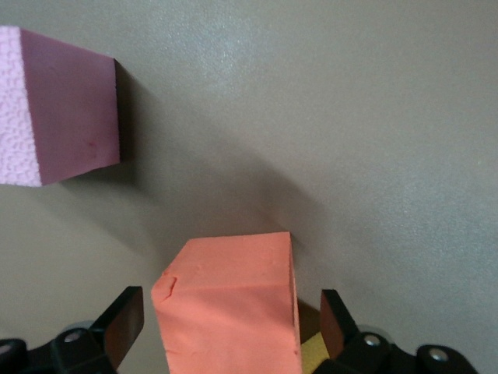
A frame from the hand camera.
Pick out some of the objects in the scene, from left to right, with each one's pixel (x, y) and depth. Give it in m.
1. purple foam block: [58, 114]; 0.131 m
2. orange foam block: [224, 305]; 0.128 m

